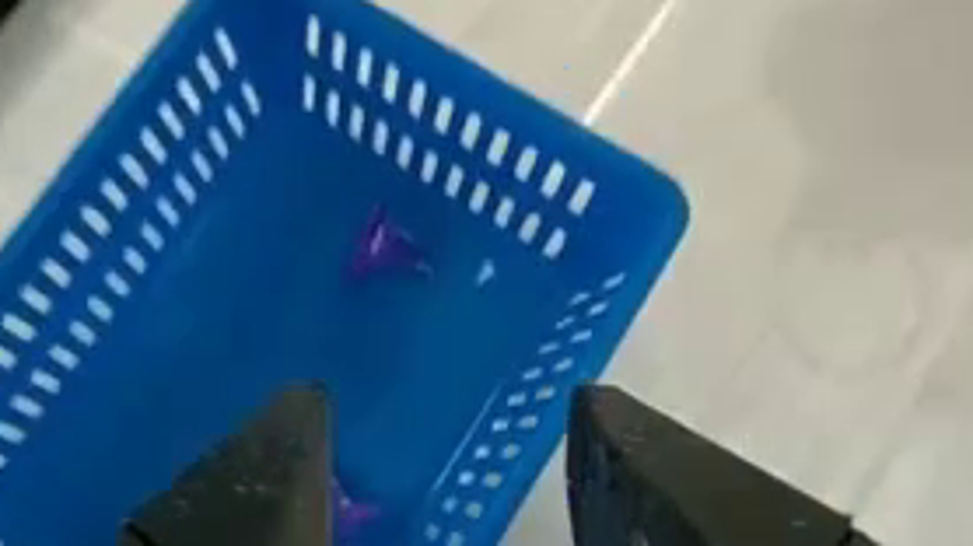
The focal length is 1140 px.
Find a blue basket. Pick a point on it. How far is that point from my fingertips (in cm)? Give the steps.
Where the fingertips would meet: pixel (454, 434), depth ≈ 11.0 cm
Blue basket: pixel (236, 351), depth ≈ 27.8 cm
Ahead = object depth − fingertip depth = 27.8 − 11.0 = 16.8 cm
Right of the fingertips ≈ -3.8 cm
Down from the fingertips ≈ 0.9 cm
Distance = √(ahead² + right² + down²) = √(16.8² + (-3.8)² + 0.9²) = 17.2 cm
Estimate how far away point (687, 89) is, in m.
0.296
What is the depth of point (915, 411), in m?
0.271
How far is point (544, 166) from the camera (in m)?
0.246
